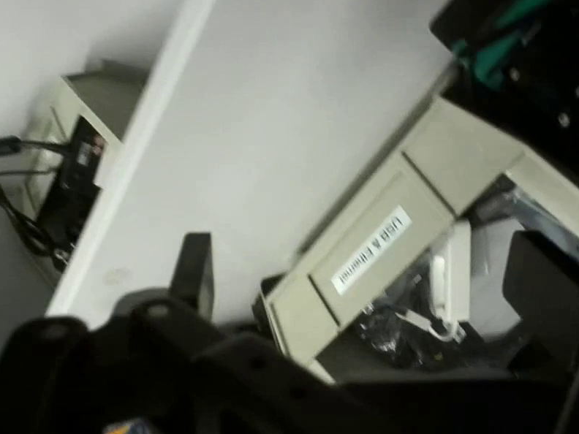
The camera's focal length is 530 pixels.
distance camera to the spot at (438, 296):
38.7 cm
distance camera to the spot at (483, 349):
41.3 cm
distance camera to the spot at (224, 305):
42.9 cm
distance camera to the spot at (36, 17):
51.9 cm
distance camera to the spot at (139, 277):
34.6 cm
